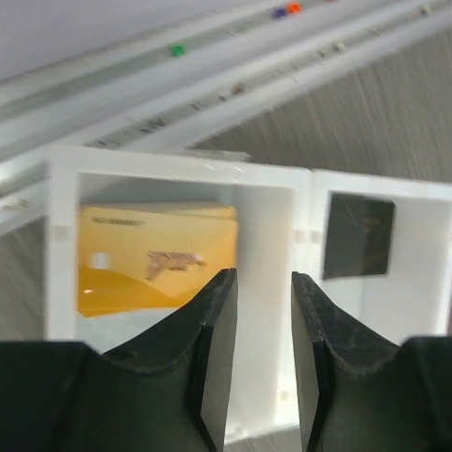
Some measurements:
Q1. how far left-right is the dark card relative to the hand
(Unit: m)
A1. right 0.068 m

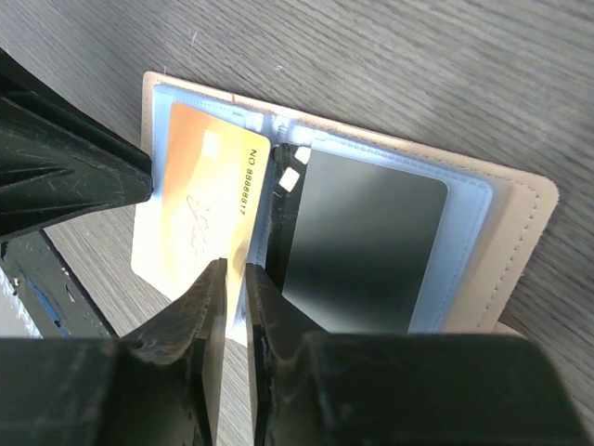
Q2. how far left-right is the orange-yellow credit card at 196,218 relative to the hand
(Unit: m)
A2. left 0.016 m

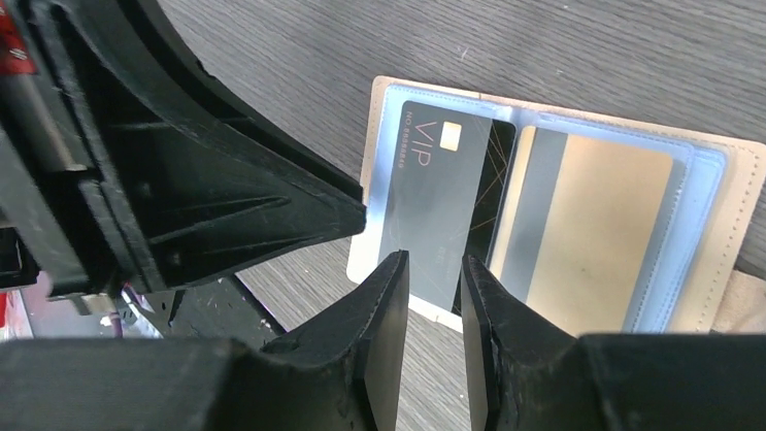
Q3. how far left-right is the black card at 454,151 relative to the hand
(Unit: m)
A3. right 0.009 m

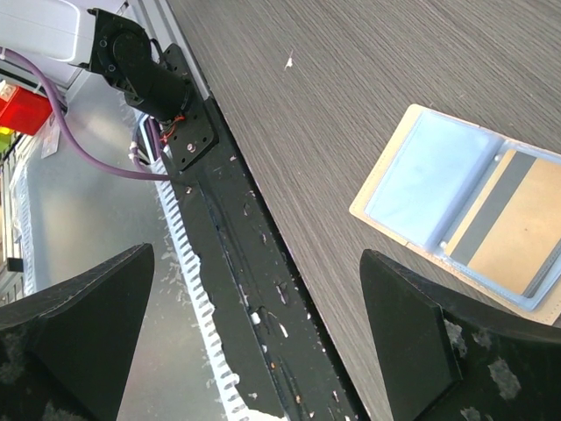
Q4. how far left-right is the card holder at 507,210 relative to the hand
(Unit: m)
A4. right 0.170 m

